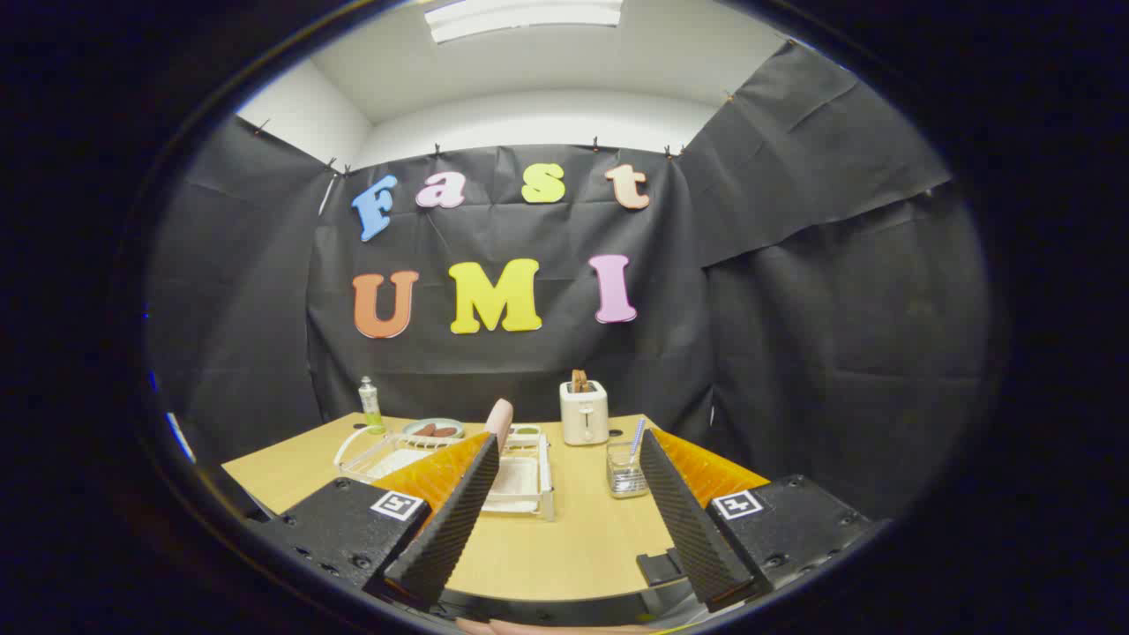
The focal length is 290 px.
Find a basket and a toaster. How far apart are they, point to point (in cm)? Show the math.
Basket: at (625, 472), depth: about 42.8 cm
Toaster: at (585, 414), depth: about 70.3 cm
Difference across the image: about 6.8 cm
Depth difference = 70.3 - 42.8 = 27.5 cm
Distance = sqrt(difference across the image^2 + depth difference^2) = sqrt(6.8^2 + 27.5^2) = 28.3 cm
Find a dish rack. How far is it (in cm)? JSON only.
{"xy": [520, 481], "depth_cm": 48.8}
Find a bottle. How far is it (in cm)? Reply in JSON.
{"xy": [370, 406], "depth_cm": 66.0}
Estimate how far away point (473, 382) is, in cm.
99.4
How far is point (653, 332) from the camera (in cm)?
109.1
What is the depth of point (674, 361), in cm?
107.6
